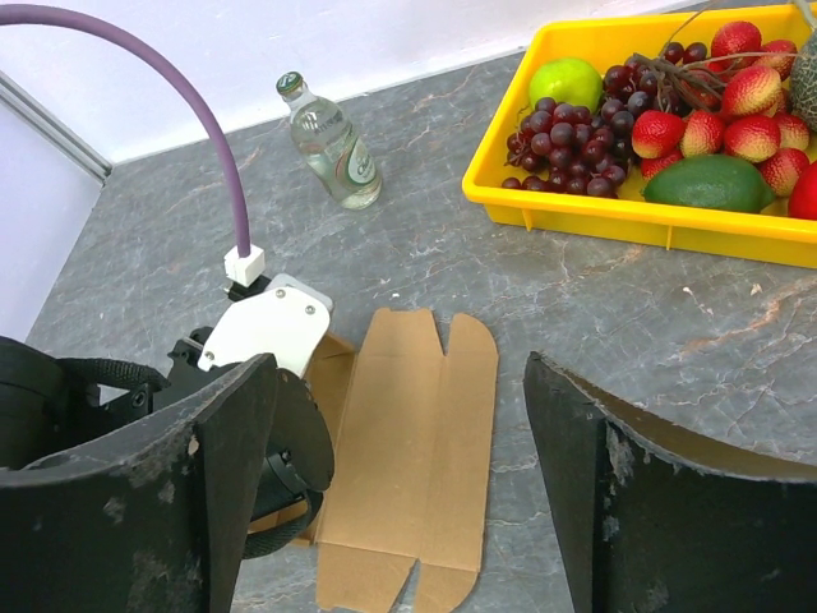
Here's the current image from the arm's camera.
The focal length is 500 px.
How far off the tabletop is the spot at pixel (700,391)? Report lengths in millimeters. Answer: 0
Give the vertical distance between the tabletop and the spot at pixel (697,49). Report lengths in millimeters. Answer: 42
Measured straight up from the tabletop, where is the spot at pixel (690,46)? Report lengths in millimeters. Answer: 42
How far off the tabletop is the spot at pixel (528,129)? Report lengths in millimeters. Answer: 63
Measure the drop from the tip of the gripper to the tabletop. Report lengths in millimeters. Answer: 279
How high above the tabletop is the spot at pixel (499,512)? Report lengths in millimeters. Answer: 0
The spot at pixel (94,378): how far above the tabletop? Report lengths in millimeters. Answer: 266
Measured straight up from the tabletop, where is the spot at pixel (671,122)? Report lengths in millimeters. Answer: 70
